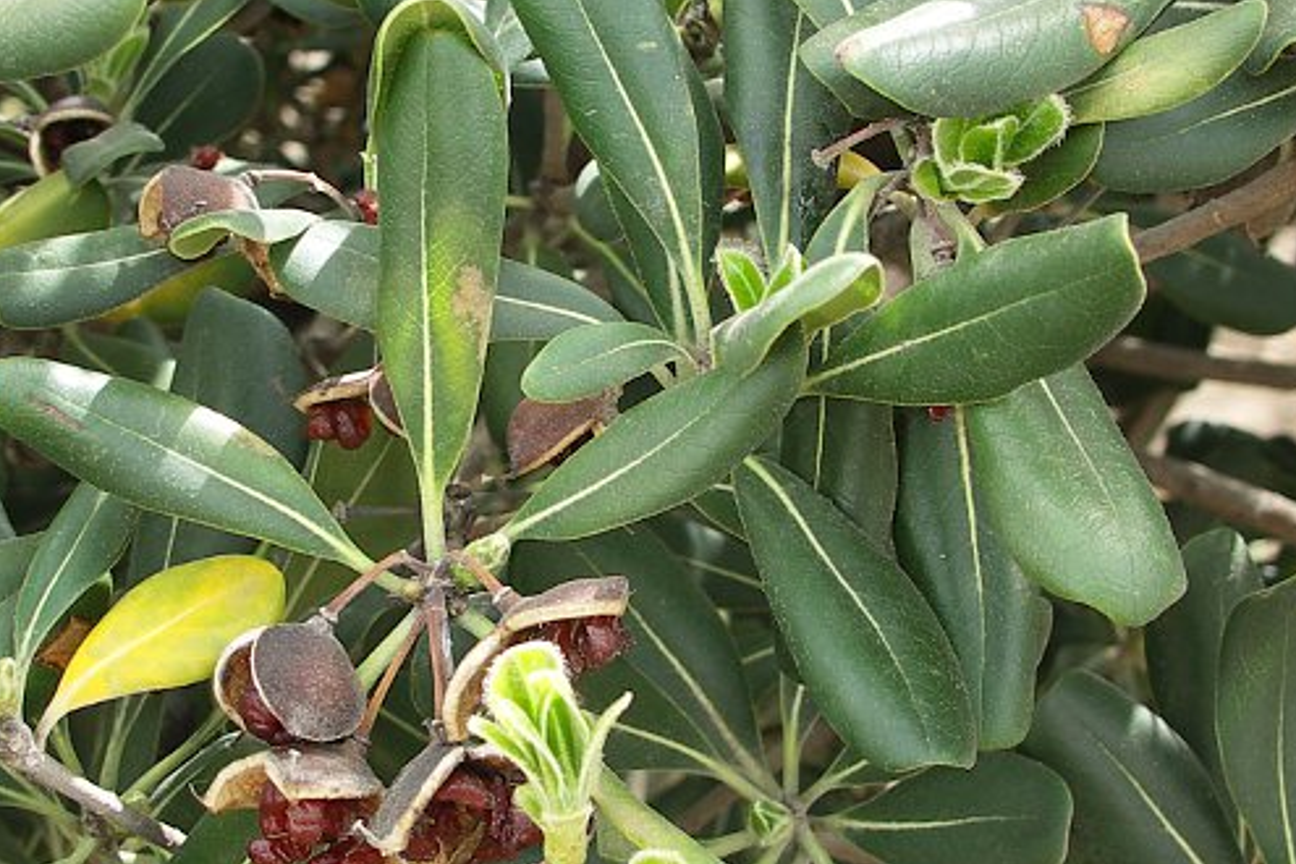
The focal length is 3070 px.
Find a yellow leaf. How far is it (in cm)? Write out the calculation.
Pixel: (168, 632)
Endpoints: (45, 705), (278, 569)
Span in pixels = sqrt((278 - 45)^2 + (705 - 569)^2) = 270 px
True span: about 3.9 cm
Distance = focal length * true span / span in pixels = 3070 * 3.9 / 270 = 44.3 cm
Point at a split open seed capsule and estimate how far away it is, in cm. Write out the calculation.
Pixel: (299, 799)
Endpoints: (210, 807), (380, 792)
Span in pixels = sqrt((380 - 210)^2 + (807 - 792)^2) = 171 px
True span: about 2.3 cm
Distance = focal length * true span / span in pixels = 3070 * 2.3 / 171 = 41.3 cm
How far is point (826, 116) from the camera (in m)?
0.463
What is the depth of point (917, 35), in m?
0.412
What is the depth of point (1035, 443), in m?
0.434
